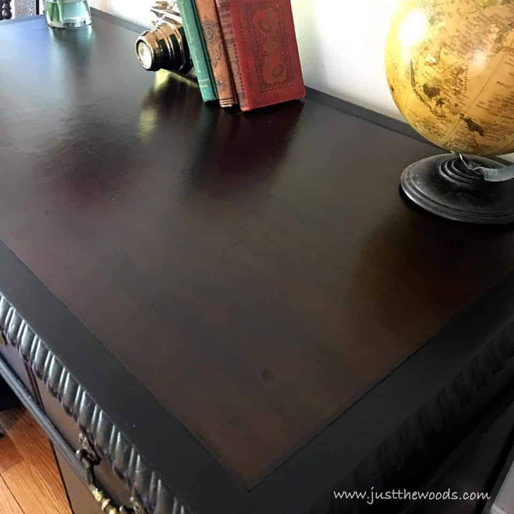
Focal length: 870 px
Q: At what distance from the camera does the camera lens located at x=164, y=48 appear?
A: 114.8 cm
